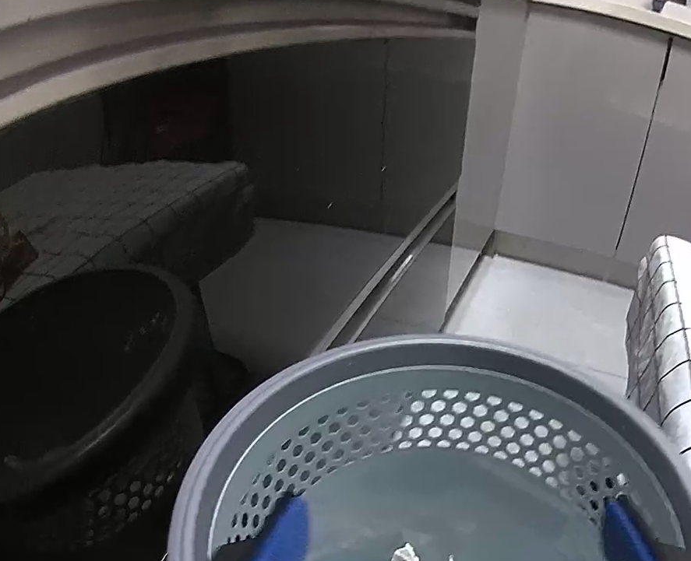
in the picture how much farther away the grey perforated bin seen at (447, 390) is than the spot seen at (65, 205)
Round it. 13 cm
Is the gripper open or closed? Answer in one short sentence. The gripper is open, with its two blue fingertips spread wide apart.
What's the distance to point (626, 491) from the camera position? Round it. 23 cm
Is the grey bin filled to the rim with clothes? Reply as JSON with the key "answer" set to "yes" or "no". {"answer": "no"}
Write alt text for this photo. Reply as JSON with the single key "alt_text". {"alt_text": "Wrist-camera view of a grey bin with a band of holes, beside a dark glossy panel that reflects it, with pale cabinets behind."}
